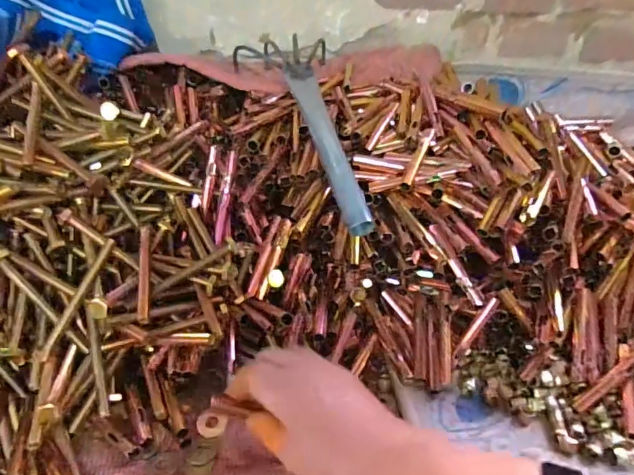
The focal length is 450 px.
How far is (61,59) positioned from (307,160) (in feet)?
0.859

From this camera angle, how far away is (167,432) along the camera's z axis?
35.0 cm

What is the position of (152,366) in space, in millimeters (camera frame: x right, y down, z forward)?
(-144, 113, 387)

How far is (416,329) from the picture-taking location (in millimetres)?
428

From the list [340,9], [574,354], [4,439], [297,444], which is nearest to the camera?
[297,444]

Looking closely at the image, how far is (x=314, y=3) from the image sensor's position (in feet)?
1.877

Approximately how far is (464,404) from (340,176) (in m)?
0.228

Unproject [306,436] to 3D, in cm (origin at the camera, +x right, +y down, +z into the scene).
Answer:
(-0.7, 12.3, 27.8)

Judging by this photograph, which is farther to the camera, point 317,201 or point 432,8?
point 432,8

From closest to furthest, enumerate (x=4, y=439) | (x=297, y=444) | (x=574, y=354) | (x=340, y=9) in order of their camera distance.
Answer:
(x=297, y=444)
(x=4, y=439)
(x=574, y=354)
(x=340, y=9)

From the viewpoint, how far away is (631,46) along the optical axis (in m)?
0.670

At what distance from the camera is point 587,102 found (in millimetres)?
639

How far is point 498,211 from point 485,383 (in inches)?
6.06

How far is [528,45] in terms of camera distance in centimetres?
64.7

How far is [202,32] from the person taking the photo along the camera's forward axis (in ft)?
1.889

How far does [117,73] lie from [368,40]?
32.8 centimetres

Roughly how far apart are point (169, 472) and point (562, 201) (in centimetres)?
40.9

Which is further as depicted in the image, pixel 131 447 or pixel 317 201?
pixel 317 201

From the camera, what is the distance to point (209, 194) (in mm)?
444

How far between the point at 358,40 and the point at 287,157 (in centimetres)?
25.2

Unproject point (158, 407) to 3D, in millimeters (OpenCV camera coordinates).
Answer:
(-131, 140, 364)

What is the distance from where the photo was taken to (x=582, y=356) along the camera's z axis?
0.402 m

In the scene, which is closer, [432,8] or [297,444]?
[297,444]
